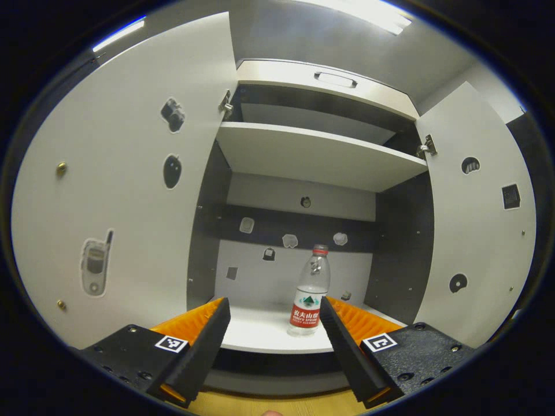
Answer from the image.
I want the one farther from the camera, point (295, 125) or point (289, 148). -> point (295, 125)
From the viewpoint of this shot, is point (188, 187) under 40 centimetres away? -> yes
Does the gap between the lens and point (381, 211) exceed 30 centimetres? -> yes
distance camera point (402, 255)
Measure in centimeters. -> 39.0
Tell me if point (343, 103) is nearer to the camera than 20 centimetres. -> no
